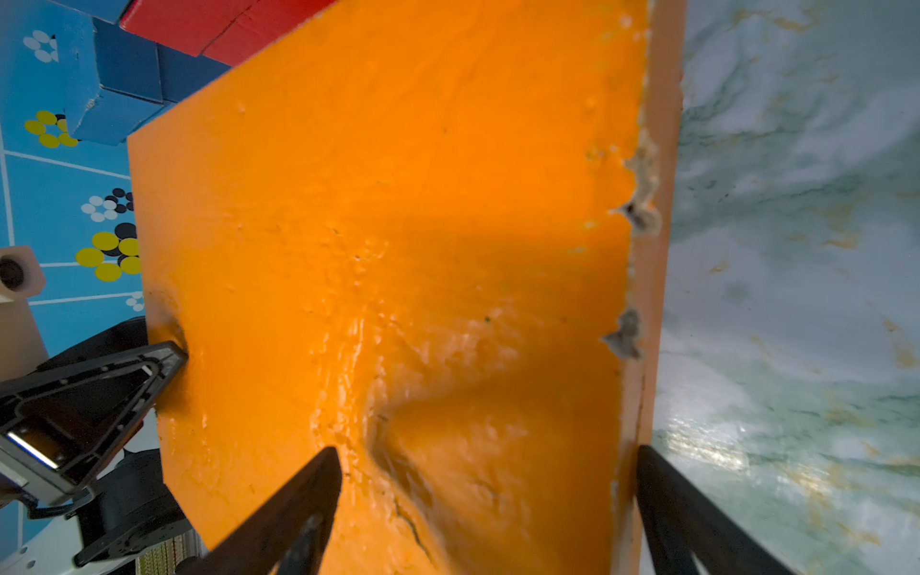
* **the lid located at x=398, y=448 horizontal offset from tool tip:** 2.5 cm left
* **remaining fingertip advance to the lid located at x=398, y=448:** 0.5 cm
